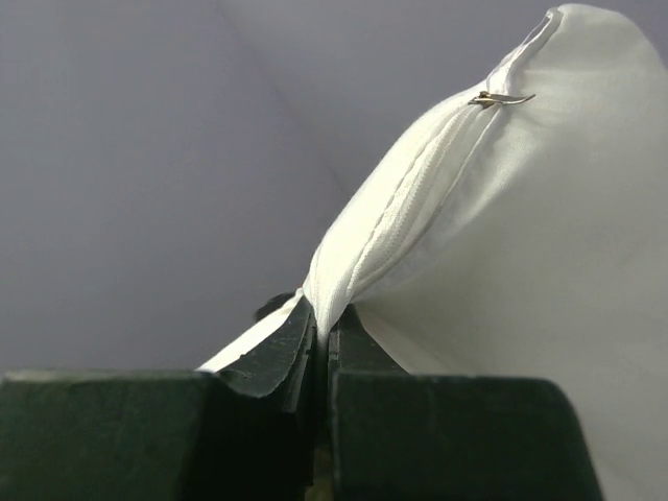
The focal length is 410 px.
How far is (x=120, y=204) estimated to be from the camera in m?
0.765

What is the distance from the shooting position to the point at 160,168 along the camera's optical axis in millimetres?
811

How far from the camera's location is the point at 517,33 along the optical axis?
2.000 feet

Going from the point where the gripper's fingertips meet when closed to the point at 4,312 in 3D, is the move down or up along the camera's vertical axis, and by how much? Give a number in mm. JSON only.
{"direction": "down", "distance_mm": 85}

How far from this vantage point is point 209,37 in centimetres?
86.7

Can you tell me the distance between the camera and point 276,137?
99.7 centimetres

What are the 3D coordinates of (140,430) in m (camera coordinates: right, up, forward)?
(-0.015, -0.014, 0.031)

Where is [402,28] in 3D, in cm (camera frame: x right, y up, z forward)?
(10.4, 38.1, 70.8)

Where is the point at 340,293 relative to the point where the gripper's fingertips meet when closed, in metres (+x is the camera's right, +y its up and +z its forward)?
(0.005, 0.006, -0.041)

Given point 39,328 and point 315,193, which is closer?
point 39,328

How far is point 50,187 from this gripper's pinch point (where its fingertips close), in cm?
73.9

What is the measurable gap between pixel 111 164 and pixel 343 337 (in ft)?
2.626

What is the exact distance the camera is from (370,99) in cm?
86.9

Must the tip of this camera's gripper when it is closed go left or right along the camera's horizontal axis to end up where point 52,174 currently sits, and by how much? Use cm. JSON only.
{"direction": "left", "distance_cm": 48.7}

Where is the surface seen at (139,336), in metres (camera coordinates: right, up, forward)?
(-0.400, -0.174, 0.803)

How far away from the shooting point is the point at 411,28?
698 mm

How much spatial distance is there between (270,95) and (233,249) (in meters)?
0.379

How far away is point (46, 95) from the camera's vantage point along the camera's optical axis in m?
0.678

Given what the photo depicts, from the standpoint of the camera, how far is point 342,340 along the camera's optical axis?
9.5 centimetres

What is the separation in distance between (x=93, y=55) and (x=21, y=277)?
40.2cm

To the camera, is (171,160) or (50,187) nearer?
(50,187)

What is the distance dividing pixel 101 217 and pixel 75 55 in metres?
0.282

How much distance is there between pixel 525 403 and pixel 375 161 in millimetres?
1004

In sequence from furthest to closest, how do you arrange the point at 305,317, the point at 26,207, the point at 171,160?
the point at 171,160, the point at 26,207, the point at 305,317

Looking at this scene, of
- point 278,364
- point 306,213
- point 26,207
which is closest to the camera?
point 278,364

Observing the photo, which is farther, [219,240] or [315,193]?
[315,193]

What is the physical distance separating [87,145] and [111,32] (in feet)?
0.699
